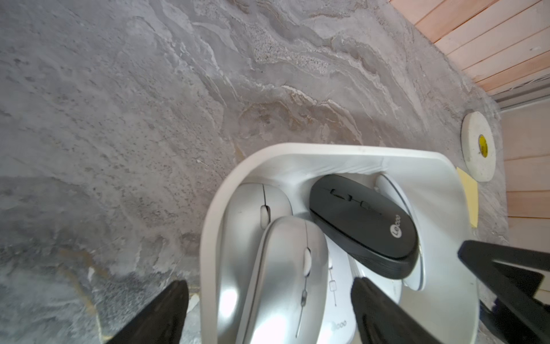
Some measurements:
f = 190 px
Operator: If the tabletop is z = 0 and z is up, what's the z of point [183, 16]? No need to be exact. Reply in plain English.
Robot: Relative to the tabletop, the height of point [183, 16] is 0 centimeters.
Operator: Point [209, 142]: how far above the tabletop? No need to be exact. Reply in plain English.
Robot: Relative to the tabletop, the height of point [209, 142] is 0 centimeters.
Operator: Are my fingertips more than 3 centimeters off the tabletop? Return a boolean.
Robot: true
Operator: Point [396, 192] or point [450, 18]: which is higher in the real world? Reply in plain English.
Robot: Of point [396, 192] and point [450, 18], point [396, 192] is higher.
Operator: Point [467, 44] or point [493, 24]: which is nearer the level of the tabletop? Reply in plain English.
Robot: The one that's lower is point [467, 44].
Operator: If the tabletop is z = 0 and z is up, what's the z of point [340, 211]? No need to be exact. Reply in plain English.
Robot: Relative to the tabletop, the height of point [340, 211] is 4 centimeters.
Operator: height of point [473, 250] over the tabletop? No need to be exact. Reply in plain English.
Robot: Relative to the tabletop, the height of point [473, 250] is 9 centimeters.
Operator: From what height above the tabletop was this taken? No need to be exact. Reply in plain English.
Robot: The lens's height over the tabletop is 15 centimeters.
